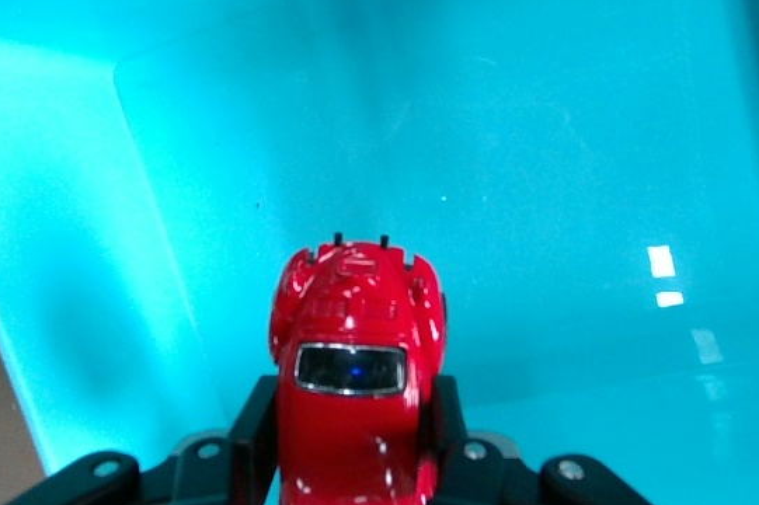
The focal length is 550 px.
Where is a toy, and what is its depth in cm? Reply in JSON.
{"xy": [357, 404], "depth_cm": 12.9}
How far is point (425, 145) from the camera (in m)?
0.24
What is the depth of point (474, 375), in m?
0.26
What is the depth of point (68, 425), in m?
0.21
